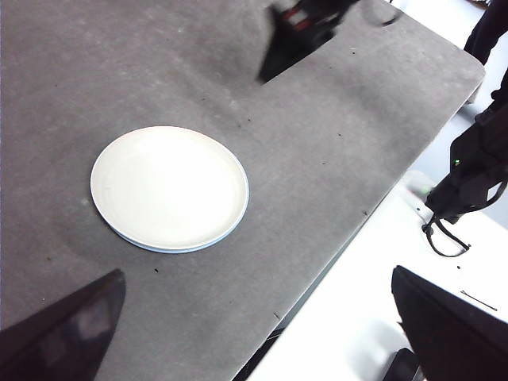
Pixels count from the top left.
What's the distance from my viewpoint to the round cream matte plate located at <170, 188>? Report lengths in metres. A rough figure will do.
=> 0.51 m
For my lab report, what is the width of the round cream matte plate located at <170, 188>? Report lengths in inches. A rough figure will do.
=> 8 in
